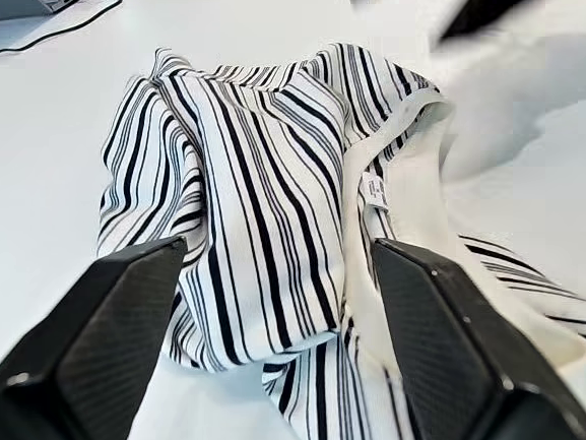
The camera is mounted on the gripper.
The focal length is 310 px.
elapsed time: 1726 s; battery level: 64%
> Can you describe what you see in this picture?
A crumpled black-and-white striped piece of fabric with a small white label lies on a white surface, with two dark gripper fingers in front of it.
> which one is more distant the surface at (548,139) or the striped cloth at (266,227)
the surface at (548,139)
> how far away is the surface at (314,310) from the camera in this shot
No need to be exact.
about 5 inches
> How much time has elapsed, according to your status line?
The elapsed time is 1726 seconds.
> I need the actual distance from the striped cloth at (266,227) to the surface at (548,139), not the on-screen one. No need to be exact.
about 7 inches
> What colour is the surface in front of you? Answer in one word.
White
